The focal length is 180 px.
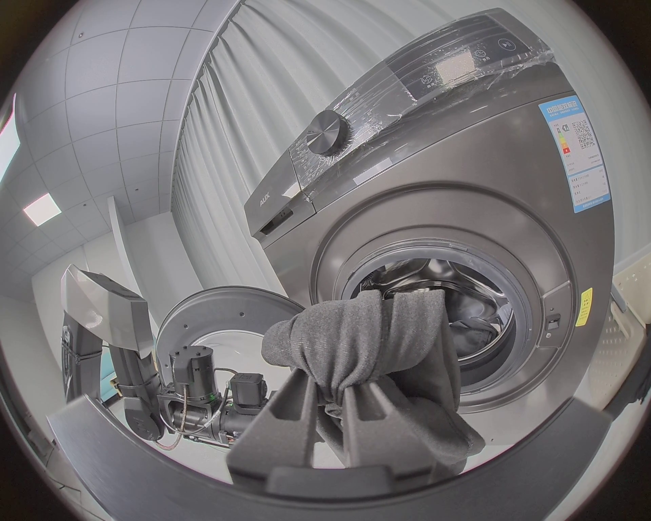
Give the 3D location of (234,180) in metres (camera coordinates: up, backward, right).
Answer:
(0.623, -1.214, -0.722)

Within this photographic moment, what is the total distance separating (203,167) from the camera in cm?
149.6

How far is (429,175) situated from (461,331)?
0.438 m

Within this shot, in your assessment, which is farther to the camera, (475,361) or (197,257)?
(197,257)

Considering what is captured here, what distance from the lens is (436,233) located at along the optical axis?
19.4 cm

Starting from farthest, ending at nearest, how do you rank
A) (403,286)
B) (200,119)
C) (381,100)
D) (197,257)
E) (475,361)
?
(197,257), (200,119), (403,286), (475,361), (381,100)

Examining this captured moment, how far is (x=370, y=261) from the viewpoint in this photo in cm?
26.0

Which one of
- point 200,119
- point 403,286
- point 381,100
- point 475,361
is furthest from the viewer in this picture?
point 200,119

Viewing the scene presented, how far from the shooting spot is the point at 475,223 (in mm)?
160

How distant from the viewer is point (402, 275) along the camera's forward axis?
54.9 cm

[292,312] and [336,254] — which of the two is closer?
[336,254]

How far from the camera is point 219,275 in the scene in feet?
7.048

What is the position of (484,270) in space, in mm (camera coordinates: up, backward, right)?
(-13, -169, 188)

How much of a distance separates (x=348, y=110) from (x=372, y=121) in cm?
4.3

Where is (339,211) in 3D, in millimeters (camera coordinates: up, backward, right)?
(72, -256, 19)

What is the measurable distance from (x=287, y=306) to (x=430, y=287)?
42.8 cm

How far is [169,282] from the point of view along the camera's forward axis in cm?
275.0

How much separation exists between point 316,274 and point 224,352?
0.261 meters

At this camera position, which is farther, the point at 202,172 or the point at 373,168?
the point at 202,172

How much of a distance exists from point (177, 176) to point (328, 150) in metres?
3.469

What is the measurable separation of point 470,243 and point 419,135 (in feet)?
0.445

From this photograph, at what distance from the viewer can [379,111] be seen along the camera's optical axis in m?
0.162

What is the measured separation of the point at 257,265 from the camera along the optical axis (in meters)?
1.431
